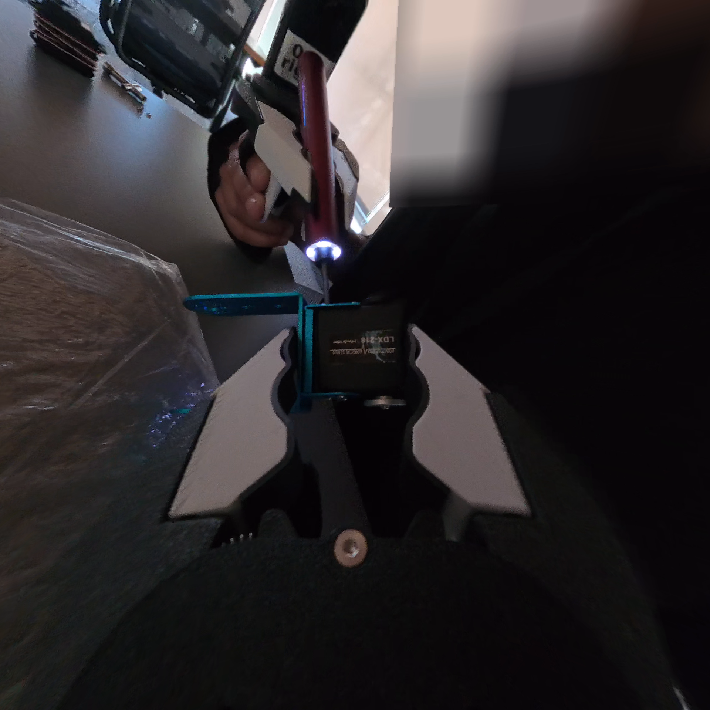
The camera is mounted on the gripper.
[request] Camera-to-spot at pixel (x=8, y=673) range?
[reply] ~0.087 m
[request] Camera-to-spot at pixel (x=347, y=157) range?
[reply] ~0.228 m
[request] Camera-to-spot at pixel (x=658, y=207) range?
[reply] ~0.165 m
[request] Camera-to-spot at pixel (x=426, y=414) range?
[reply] ~0.084 m
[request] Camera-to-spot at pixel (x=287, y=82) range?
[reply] ~0.235 m
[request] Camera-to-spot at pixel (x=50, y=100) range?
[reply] ~0.252 m
